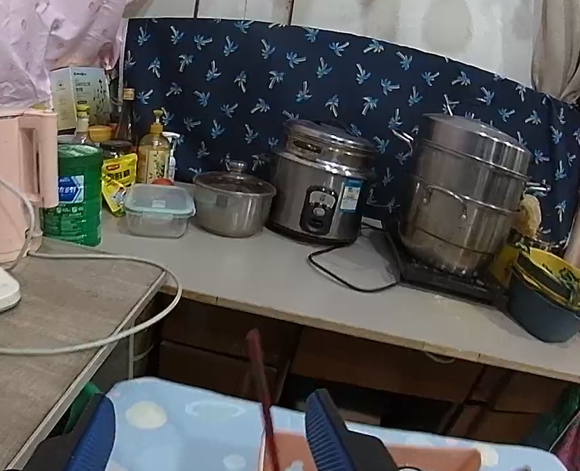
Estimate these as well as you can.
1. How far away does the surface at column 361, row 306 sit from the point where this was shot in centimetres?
~74 cm
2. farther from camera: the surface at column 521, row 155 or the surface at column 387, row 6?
the surface at column 387, row 6
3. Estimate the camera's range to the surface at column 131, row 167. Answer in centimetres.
~95 cm
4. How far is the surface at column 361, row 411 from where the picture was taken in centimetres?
~115 cm
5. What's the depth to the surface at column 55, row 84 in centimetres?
~88 cm
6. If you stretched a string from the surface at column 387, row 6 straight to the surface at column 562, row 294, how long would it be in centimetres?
~92 cm
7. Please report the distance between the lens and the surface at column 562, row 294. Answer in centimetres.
~72 cm
